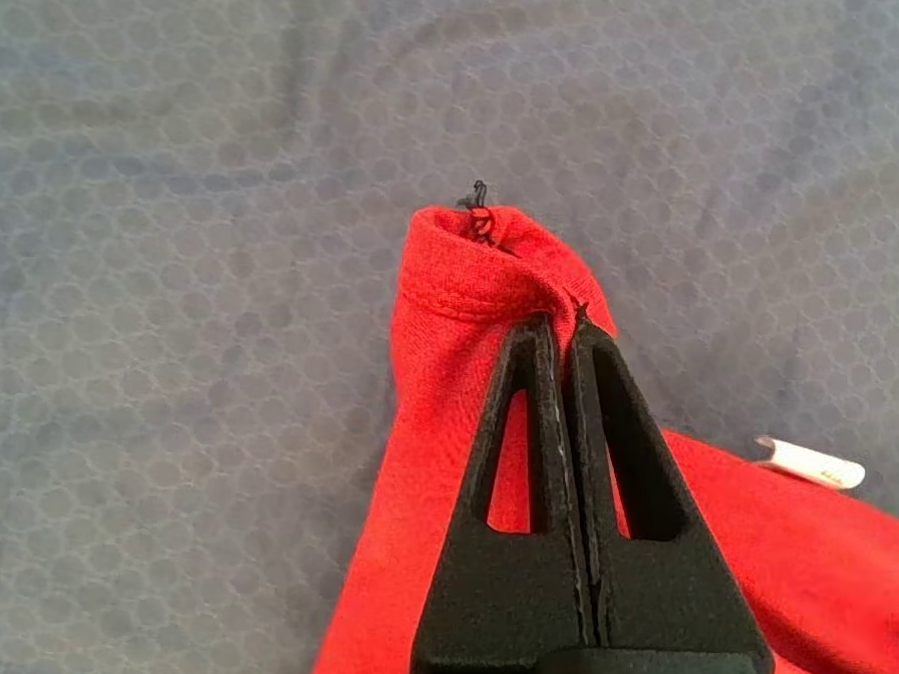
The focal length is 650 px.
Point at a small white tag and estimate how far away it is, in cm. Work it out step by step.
Location: (811, 467)
Edge pixels: (766, 452), (862, 481)
Size in pixels = sqrt((862 - 766)^2 + (481 - 452)^2) = 100 px
Physical size: about 2.7 cm
Depth = focal length * physical size / size in pixels = 650 * 2.7 / 100 = 17.6 cm
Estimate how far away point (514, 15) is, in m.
0.18
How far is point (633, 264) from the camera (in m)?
0.18
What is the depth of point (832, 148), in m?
0.19
